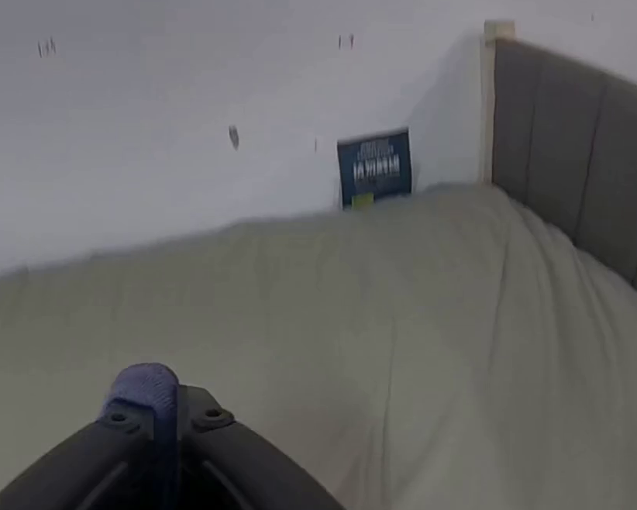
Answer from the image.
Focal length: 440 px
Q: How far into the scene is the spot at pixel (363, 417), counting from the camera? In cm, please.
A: 54
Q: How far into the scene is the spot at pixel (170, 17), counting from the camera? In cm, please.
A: 74
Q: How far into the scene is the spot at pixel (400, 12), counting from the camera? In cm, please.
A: 86
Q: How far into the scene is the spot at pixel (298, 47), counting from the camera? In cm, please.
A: 85
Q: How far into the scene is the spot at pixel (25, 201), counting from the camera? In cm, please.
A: 85
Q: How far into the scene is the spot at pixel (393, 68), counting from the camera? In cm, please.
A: 92
